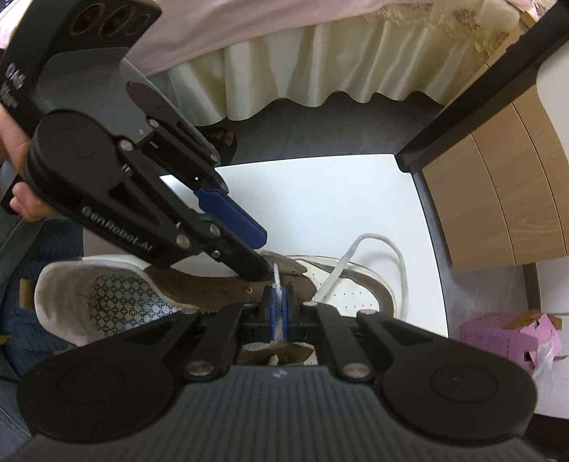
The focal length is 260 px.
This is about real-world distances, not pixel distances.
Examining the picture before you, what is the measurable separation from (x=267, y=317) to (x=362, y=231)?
0.184m

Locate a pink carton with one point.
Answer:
(509, 338)

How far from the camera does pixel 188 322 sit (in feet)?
0.271

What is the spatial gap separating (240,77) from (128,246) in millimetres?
443

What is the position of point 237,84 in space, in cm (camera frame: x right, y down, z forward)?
(-7.6, -27.6, 44.8)

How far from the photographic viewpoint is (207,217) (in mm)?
138

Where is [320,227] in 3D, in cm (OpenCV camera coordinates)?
(4.2, -0.2, 25.6)

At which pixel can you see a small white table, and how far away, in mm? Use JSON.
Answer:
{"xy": [320, 199], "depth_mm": 262}

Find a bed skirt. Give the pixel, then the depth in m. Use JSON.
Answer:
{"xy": [320, 71], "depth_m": 0.470}

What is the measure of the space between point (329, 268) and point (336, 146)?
2.019 feet

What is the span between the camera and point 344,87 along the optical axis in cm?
55.3

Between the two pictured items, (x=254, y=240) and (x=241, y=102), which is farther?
(x=241, y=102)

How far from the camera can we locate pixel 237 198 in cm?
25.4

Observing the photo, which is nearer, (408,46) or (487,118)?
(487,118)

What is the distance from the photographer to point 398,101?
0.773 m

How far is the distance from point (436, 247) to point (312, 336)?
742 millimetres

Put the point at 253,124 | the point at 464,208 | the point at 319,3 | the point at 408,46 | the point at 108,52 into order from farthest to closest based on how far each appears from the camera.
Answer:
1. the point at 253,124
2. the point at 464,208
3. the point at 408,46
4. the point at 319,3
5. the point at 108,52

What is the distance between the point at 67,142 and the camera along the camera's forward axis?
0.080 meters

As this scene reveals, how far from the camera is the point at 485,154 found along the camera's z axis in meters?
0.424

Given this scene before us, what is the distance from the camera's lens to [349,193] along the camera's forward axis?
26.7cm
